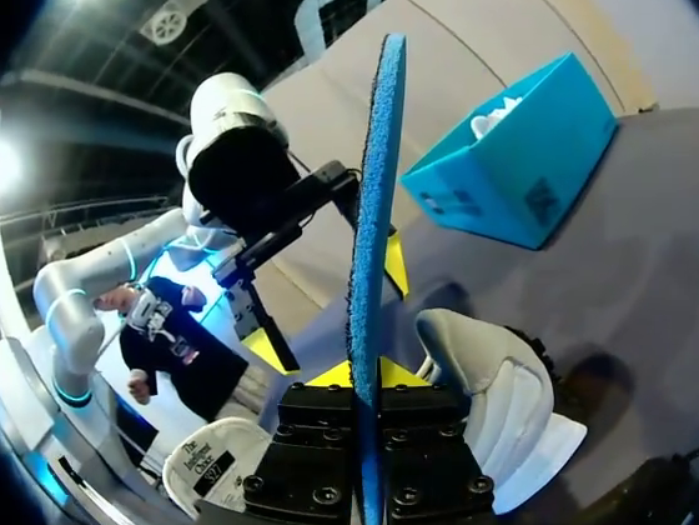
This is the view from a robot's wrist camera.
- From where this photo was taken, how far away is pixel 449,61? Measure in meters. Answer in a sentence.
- The camera is 1.30 metres from pixel 449,61.
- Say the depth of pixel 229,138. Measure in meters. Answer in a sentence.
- The depth is 0.13 metres.
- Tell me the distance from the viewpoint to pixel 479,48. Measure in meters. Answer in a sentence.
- It's 1.17 metres away.
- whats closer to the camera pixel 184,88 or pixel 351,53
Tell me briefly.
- Going with pixel 351,53.
